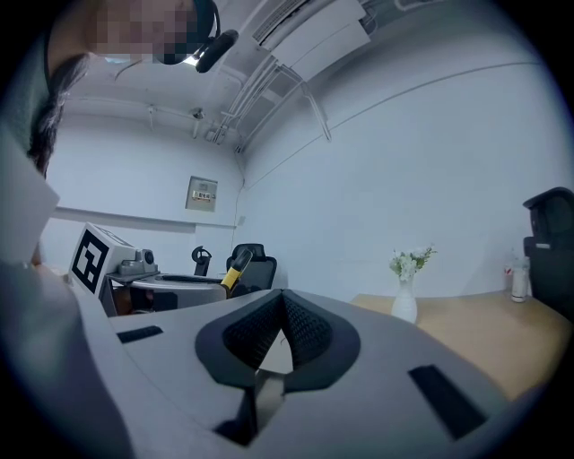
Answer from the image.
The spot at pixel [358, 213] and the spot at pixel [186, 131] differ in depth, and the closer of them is the spot at pixel [358, 213].
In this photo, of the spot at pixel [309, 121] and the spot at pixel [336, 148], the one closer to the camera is the spot at pixel [336, 148].
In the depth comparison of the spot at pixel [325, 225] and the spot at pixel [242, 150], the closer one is the spot at pixel [325, 225].
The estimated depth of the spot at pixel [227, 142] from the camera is 7 feet.
